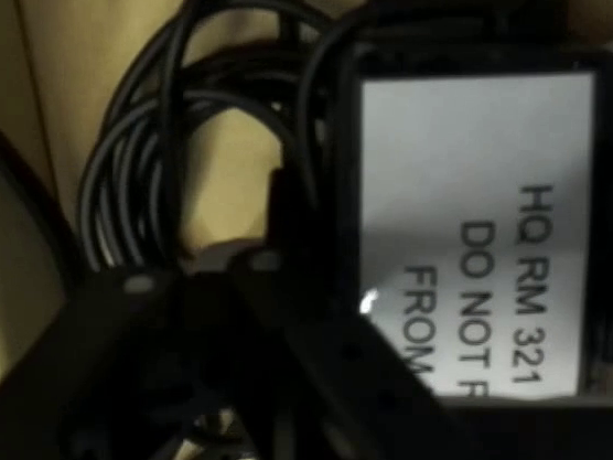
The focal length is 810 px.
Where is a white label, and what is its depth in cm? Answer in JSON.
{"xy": [474, 141], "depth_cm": 13.7}
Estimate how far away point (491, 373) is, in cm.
14.6
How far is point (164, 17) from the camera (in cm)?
17.2
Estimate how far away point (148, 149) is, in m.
0.17
